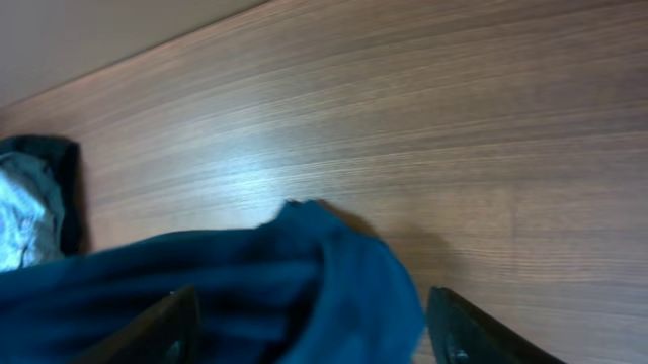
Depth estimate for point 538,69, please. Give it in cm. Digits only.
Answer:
33
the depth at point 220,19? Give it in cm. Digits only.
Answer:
49
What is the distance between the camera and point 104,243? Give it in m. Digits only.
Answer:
0.60
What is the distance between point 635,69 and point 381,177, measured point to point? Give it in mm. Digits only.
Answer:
257
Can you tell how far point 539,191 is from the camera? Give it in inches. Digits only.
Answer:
13
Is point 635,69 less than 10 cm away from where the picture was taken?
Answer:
Nope.
